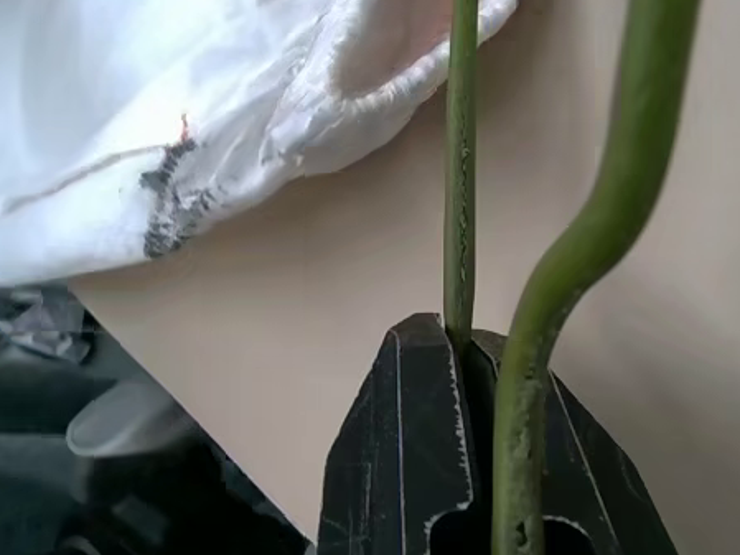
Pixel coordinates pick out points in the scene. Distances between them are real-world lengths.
Prompt: What is the direct line distance between the spot at (84, 437) and the spot at (302, 0)? Roughly is fine. Use a full sentence.
Response: The vector from the spot at (84, 437) to the spot at (302, 0) has a length of 12 inches.

Prompt: How much distance separates the camera from the spot at (524, 343)? Roughly is fine. Use a full sentence.
Response: In this image, the depth of the spot at (524, 343) is roughly 2 inches.

Prompt: Find the distance between the spot at (84, 437) and the camera. Roughly is fine. Tell me briefly.
Response: The scene depth at the spot at (84, 437) is 15 inches.

